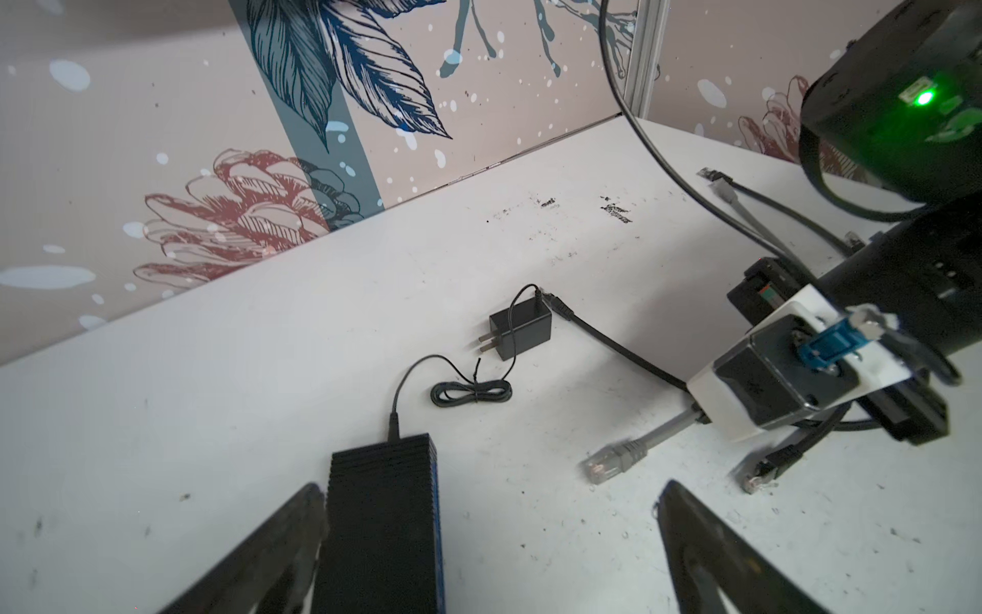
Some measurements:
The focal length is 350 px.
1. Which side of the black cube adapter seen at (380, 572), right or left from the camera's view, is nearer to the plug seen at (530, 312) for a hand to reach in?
right
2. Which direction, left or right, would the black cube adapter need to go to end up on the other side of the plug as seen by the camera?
right
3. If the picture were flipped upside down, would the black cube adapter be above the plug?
yes
